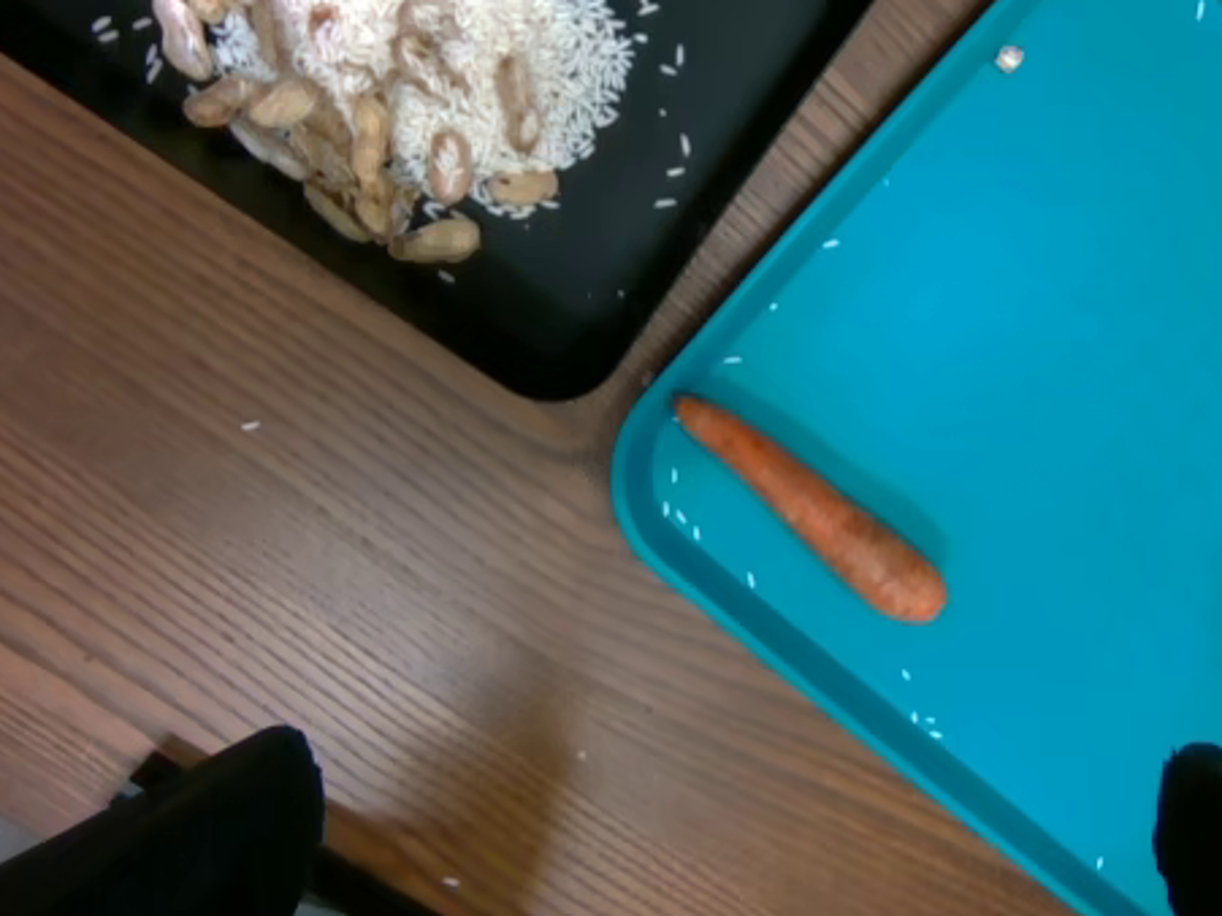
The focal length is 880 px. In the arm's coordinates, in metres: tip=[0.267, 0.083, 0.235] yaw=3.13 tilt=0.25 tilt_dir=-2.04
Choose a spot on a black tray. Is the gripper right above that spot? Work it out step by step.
Black tray: pixel (543, 310)
Going straight down, the gripper lands at: (670, 415)
Error right in the image ≈ -0.045 m
Error up in the image ≈ 0.035 m
Image right, in the arm's axes = (cos(yaw), sin(yaw)) = (cos(3.13), sin(3.13)) = (-1.000, 0.012)
Image up, in the arm's axes = (-sin(yaw), cos(yaw)) = (-0.012, -1.000)
Move = error right * image right + error up * image up = -0.045 * (-1.000, 0.012) + 0.035 * (-0.012, -1.000) = (0.045, -0.036) m
Goal = tip + move = (0.267, 0.083) + (0.045, -0.036) = (0.312, 0.047) m
Distance to move = sqrt(0.045^2 + (-0.036)^2) = 0.058 m
Lined up (within 0.02 m)? 0.058 >= 0.02, so no
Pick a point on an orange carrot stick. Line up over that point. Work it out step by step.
Orange carrot stick: pixel (862, 548)
Going straight down, the gripper lands at: (670, 415)
Error right in the image ≈ 0.069 m
Error up in the image ≈ -0.047 m
Image right, in the arm's axes = (cos(yaw), sin(yaw)) = (cos(3.13), sin(3.13)) = (-1.000, 0.012)
Image up, in the arm's axes = (-sin(yaw), cos(yaw)) = (-0.012, -1.000)
Move = error right * image right + error up * image up = 0.069 * (-1.000, 0.012) + (-0.047) * (-0.012, -1.000) = (-0.068, 0.048) m
Goal = tip + move = (0.267, 0.083) + (-0.068, 0.048) = (0.199, 0.131) m
Distance to move = sqrt((-0.068)^2 + 0.048^2) = 0.083 m
Lined up already (within 0.02 m)? 0.083 >= 0.02, so no
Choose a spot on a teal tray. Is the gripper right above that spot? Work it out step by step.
Teal tray: pixel (1139, 329)
Going straight down, the gripper lands at: (670, 415)
Error right in the image ≈ 0.180 m
Error up in the image ≈ 0.030 m
Image right, in the arm's axes = (cos(yaw), sin(yaw)) = (cos(3.13), sin(3.13)) = (-1.000, 0.012)
Image up, in the arm's axes = (-sin(yaw), cos(yaw)) = (-0.012, -1.000)
Move = error right * image right + error up * image up = 0.180 * (-1.000, 0.012) + 0.030 * (-0.012, -1.000) = (-0.180, -0.028) m
Goal = tip + move = (0.267, 0.083) + (-0.180, -0.028) = (0.087, 0.055) m
Distance to move = sqrt((-0.180)^2 + (-0.028)^2) = 0.182 m
Lined up (within 0.02 m)? 0.182 >= 0.02, so no
